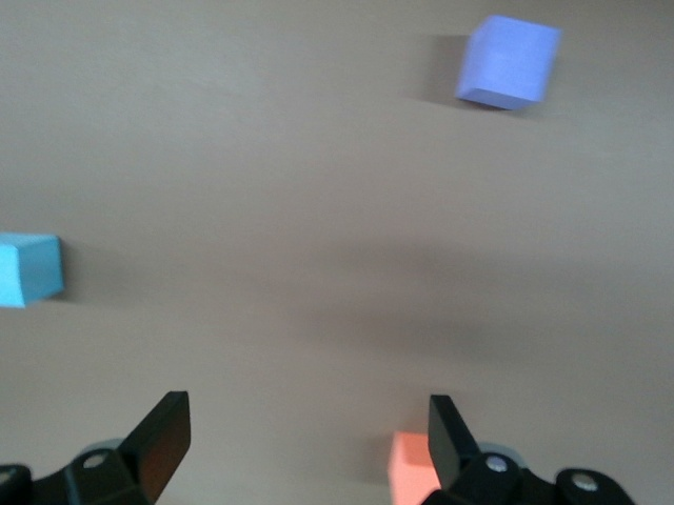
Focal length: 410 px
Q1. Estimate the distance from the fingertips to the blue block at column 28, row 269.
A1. 40.0 cm

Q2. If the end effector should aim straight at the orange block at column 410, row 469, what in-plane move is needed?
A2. 9.1 cm right, 20.9 cm down

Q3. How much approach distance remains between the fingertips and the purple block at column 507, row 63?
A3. 21.1 cm

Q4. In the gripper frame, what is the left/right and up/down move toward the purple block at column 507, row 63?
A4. 15.8 cm right, 20.2 cm up

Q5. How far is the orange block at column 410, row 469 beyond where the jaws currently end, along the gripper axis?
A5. 25.7 cm

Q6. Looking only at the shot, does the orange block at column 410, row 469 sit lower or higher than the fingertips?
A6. lower

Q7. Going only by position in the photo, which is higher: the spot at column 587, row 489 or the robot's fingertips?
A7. the robot's fingertips

